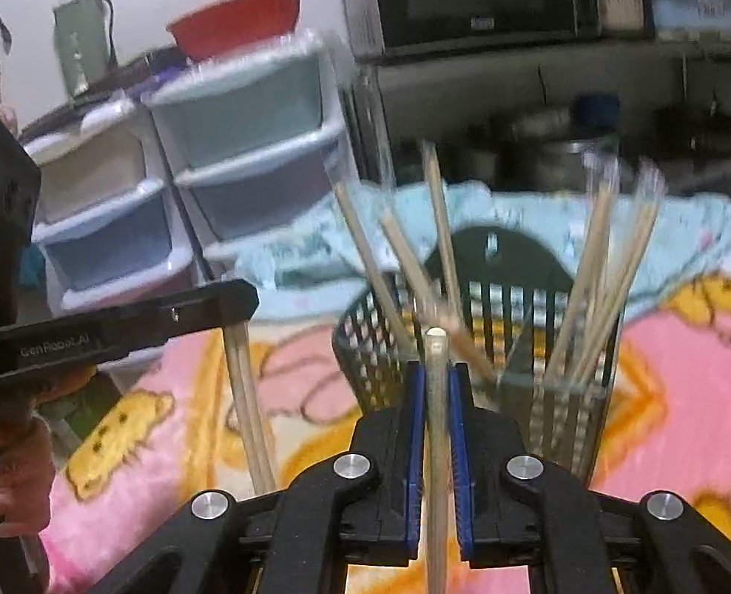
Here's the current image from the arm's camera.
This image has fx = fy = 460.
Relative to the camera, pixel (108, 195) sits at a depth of 792 mm.
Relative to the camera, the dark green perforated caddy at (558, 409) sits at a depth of 233 mm.
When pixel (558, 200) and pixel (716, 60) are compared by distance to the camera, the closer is pixel (558, 200).
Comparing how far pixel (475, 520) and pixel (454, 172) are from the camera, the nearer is pixel (475, 520).
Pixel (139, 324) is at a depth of 155 mm.
